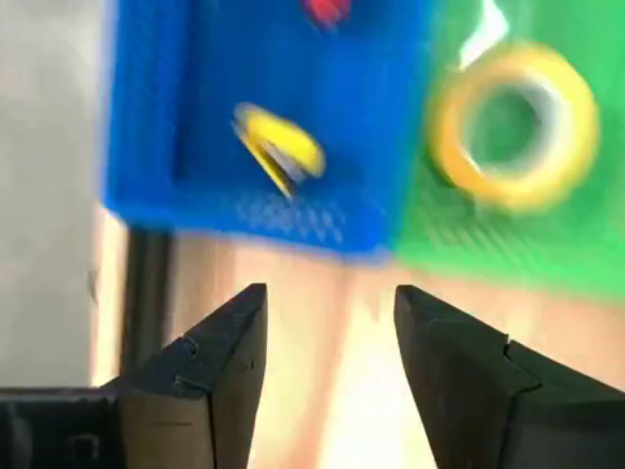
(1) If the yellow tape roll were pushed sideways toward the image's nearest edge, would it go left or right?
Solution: right
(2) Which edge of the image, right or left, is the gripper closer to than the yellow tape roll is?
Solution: left
